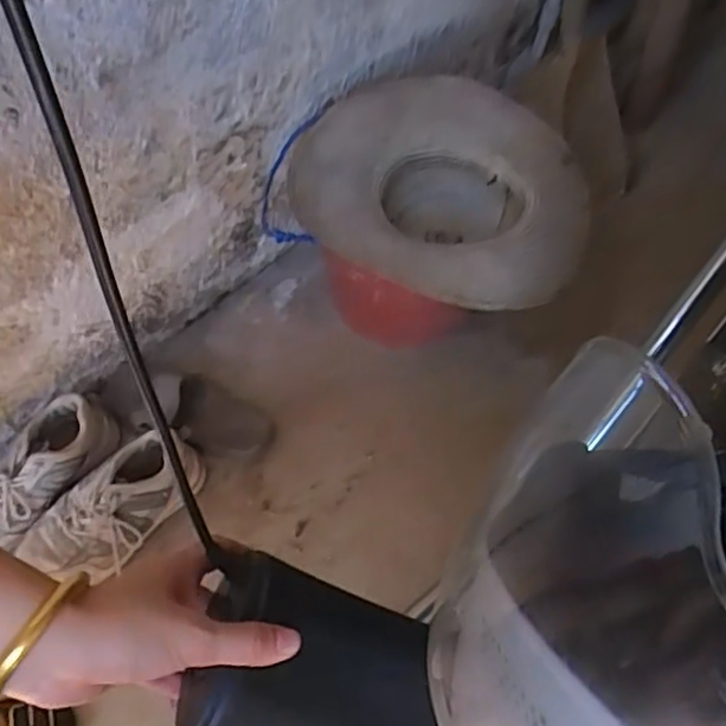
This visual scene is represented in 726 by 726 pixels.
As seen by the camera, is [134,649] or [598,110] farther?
[598,110]

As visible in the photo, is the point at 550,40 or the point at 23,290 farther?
the point at 550,40

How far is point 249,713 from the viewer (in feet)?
1.198

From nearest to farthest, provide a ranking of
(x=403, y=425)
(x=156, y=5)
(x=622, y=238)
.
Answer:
(x=156, y=5), (x=403, y=425), (x=622, y=238)

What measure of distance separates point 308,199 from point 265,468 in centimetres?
36.3

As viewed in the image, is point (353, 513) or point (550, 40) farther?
point (550, 40)

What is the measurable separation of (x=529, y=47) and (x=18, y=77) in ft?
3.928

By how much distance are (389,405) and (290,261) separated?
0.287 m

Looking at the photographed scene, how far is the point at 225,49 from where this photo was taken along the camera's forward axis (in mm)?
847

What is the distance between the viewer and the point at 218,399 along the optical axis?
100.5 cm

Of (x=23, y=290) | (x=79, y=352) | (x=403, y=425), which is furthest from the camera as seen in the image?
(x=403, y=425)

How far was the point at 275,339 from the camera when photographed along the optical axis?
1.125m

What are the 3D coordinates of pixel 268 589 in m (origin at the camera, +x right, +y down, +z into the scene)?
(-0.051, 0.123, 0.388)

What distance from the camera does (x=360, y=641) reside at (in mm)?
400

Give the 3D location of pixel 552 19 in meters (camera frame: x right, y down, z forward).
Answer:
(0.383, -0.695, 1.498)

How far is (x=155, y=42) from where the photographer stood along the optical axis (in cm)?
75.2

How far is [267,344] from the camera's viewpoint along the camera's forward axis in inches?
44.03

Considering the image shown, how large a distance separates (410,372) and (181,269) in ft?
1.221

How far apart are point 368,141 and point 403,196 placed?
91 millimetres

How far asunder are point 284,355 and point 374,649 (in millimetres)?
751

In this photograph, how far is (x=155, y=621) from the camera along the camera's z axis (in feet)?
1.056

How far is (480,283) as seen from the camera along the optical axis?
83.9cm

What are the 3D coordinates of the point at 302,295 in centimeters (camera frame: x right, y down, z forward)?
(-9.8, -10.9, 117.0)
